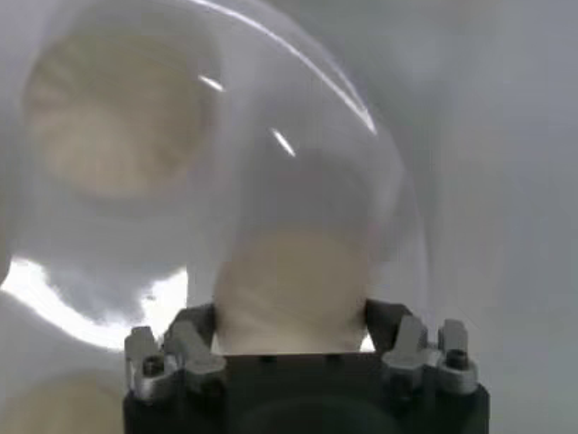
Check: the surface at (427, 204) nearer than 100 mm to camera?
no
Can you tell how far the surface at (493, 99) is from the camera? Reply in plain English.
268 mm.
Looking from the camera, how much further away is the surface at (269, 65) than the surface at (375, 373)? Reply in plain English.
The gap is 82 mm.
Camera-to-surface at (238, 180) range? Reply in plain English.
The depth is 244 mm.
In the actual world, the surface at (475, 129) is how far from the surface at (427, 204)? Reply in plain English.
Straight line: 52 mm.
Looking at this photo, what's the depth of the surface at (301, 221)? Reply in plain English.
Looks like 248 mm.
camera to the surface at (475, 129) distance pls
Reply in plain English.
The camera is 267 mm from the surface at (475, 129).
